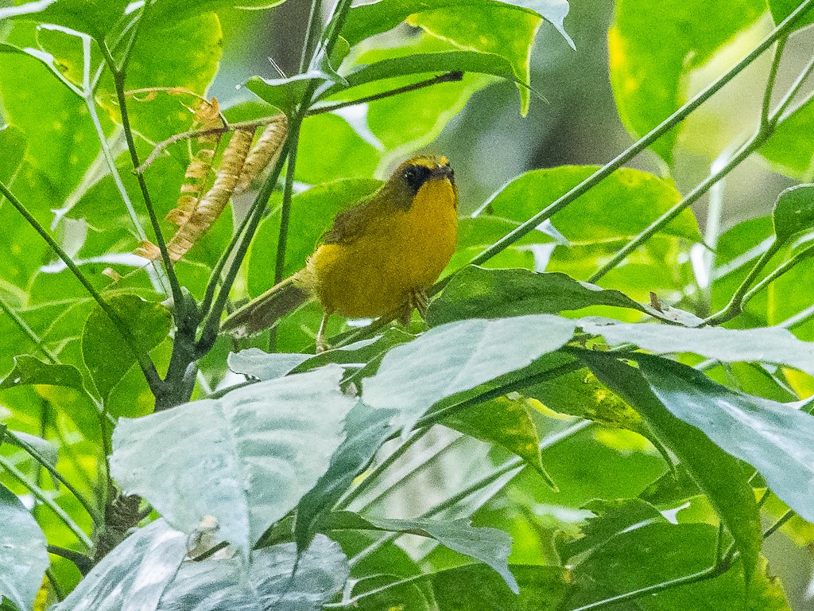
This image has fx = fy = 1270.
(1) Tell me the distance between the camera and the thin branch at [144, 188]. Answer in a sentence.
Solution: The thin branch at [144, 188] sits about 0.575 meters away.
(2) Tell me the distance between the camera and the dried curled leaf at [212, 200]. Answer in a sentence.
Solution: The dried curled leaf at [212, 200] sits about 0.638 meters away.
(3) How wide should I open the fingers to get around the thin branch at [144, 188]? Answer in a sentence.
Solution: I'd say 0.003 meters.
